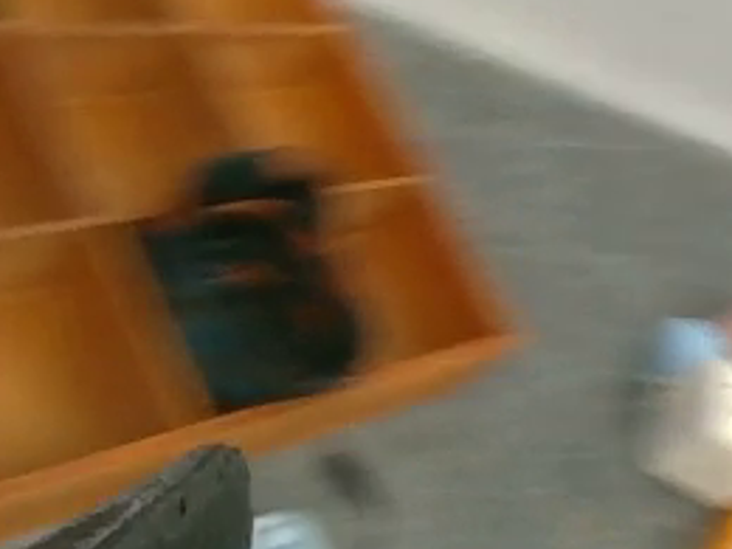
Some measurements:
Input: Is the distance from the camera to point [671, 530] smaller than the distance from the camera to point [243, 339]?
Output: Nope.
Input: Distance from camera: which is greater, point [539, 547] or point [556, 206]?
Output: Point [556, 206] is more distant.
Input: How much farther into the scene does point [598, 156] lie than point [102, 268], in cm?
Output: Point [598, 156] is 29.5 centimeters farther back.
Input: How long would a straight line from point [539, 547] to point [671, 530] be, in cm?
Output: I'd say 9.8 centimeters.
Input: What's the range from the camera to point [663, 333], in cm?
Output: Depth: 67.5 centimeters.
Input: Roughly how far is point [243, 339] from point [598, 156] in the actual scene, in cm?
Output: About 37.5 centimeters, straight-line.
